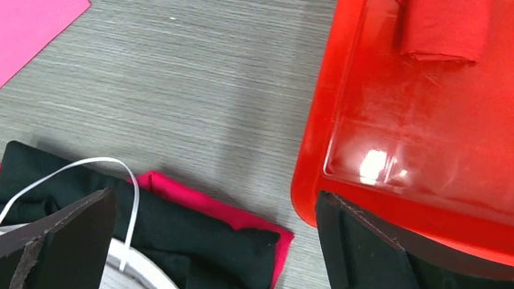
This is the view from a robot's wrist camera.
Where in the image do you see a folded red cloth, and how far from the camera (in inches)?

column 445, row 4, 8.6 in

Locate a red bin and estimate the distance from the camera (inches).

column 331, row 123, 7.5 in

